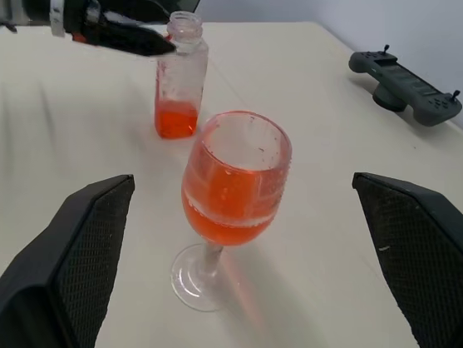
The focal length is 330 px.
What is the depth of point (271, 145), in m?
0.213
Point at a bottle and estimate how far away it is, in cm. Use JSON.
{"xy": [181, 70], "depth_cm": 36.8}
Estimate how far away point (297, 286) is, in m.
0.315
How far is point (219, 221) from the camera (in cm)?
20.2
